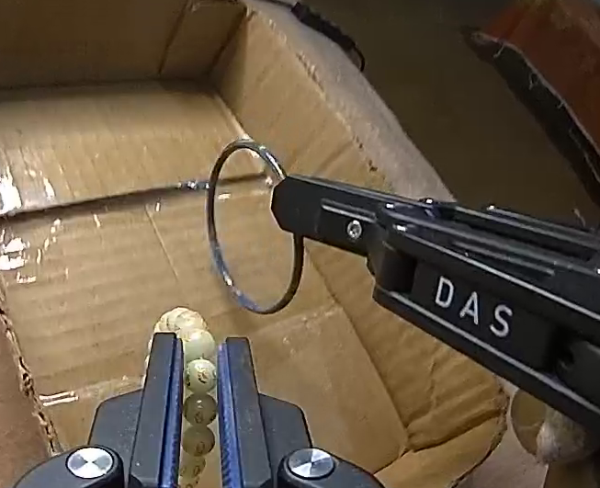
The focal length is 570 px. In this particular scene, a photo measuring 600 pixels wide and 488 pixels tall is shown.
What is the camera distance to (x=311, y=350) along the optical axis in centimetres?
26.2

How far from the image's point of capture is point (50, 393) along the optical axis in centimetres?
19.2

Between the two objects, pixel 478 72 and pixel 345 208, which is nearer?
pixel 345 208

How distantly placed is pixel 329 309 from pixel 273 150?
92 millimetres

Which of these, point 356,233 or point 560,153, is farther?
point 560,153

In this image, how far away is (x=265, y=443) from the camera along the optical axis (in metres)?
0.086

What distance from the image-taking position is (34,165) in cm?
23.7

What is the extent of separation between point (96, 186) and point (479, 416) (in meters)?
0.203

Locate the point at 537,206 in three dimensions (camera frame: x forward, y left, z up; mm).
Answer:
(1240, -557, 79)

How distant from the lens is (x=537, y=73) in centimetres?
150.1

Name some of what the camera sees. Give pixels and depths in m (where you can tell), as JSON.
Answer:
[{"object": "box", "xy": [94, 25], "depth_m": 0.257}, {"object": "thin bangle", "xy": [256, 227]}, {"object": "pale bead bracelet", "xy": [199, 374]}]

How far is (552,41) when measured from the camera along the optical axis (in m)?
1.429

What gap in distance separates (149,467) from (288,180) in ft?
0.419

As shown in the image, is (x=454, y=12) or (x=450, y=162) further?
(x=454, y=12)

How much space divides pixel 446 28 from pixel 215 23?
4.858 feet

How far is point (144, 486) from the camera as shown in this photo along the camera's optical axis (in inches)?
2.83

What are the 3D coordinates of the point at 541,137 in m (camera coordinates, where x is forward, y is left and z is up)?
(1.497, -0.699, 0.287)

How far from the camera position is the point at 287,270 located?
0.934 feet
